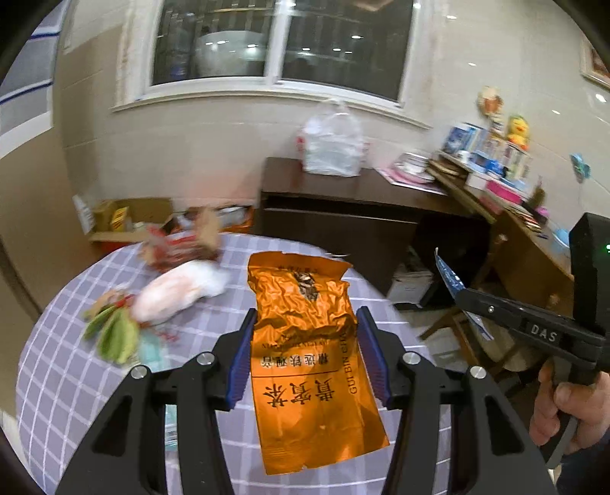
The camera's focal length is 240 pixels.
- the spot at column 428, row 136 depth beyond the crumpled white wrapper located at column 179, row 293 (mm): 764
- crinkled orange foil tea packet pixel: column 309, row 354
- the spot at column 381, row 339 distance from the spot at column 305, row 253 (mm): 289
